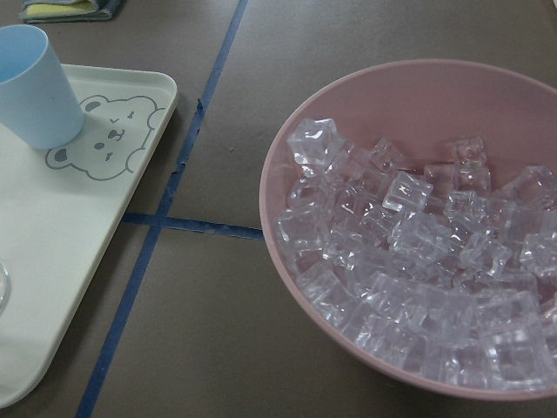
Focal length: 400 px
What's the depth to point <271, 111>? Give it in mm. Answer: 381 millimetres
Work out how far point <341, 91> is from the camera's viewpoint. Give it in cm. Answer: 25.8 centimetres
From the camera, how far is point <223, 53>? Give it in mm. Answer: 432 millimetres
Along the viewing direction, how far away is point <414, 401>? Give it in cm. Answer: 24.5 centimetres
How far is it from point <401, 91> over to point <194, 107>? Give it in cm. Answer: 20.5 centimetres
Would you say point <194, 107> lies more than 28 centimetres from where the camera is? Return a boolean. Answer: true
